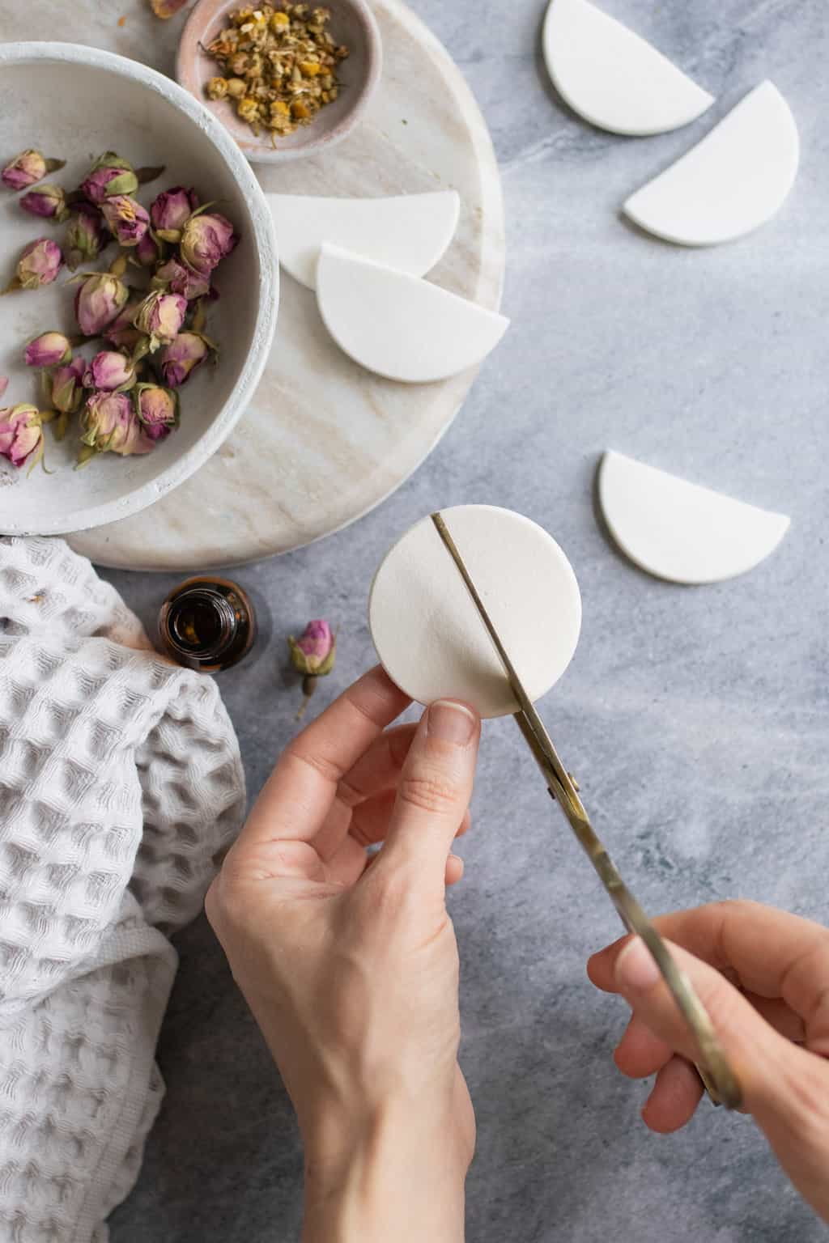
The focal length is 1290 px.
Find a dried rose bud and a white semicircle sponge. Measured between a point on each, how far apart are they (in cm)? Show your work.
Dried rose bud: pixel (313, 656), depth ≈ 45.5 cm
White semicircle sponge: pixel (366, 230), depth ≈ 44.2 cm
Difference in the image plane ≈ 14.8 cm
Depth difference = 45.5 - 44.2 = 1.3 cm
Distance = √(difference in the image plane² + depth difference²) = √(14.8² + 1.3²) = 14.9 cm
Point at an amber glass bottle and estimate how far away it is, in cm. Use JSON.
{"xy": [208, 624], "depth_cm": 44.3}
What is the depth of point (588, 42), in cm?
45.6
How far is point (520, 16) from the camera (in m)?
0.461
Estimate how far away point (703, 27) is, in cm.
46.4
